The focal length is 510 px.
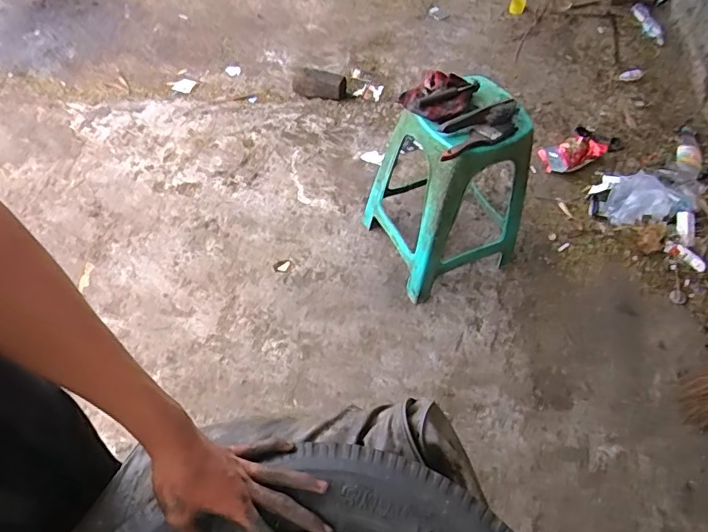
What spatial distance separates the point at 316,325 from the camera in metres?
1.330

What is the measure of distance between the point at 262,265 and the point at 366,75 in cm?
96.1

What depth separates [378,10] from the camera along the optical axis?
2.303m

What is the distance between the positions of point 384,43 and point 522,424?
159.9cm

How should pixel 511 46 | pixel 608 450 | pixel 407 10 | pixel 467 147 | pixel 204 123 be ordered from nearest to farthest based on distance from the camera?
pixel 467 147 < pixel 608 450 < pixel 204 123 < pixel 511 46 < pixel 407 10

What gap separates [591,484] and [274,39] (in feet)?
6.597

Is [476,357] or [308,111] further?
[308,111]

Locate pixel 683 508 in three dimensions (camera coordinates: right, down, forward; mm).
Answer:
(730, 538, 1127)

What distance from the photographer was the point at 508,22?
218.8cm

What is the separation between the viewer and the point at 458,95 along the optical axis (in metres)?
1.117

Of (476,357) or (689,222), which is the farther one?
(689,222)

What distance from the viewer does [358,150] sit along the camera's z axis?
68.33 inches

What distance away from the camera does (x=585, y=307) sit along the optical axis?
1.409 meters

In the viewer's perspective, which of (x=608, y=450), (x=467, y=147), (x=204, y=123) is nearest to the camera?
(x=467, y=147)

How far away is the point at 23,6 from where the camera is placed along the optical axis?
2268 millimetres

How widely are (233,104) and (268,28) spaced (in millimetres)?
529

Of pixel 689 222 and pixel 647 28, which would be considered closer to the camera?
pixel 689 222

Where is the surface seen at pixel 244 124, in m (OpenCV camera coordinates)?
(-0.406, -0.521, 1.881)

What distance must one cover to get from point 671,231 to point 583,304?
34.6cm

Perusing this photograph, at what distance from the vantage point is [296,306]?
1.359 m

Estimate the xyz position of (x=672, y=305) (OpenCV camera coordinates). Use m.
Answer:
(0.874, 0.108, 1.395)

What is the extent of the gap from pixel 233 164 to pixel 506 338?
3.287 feet

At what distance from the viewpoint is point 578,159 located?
1.612 metres
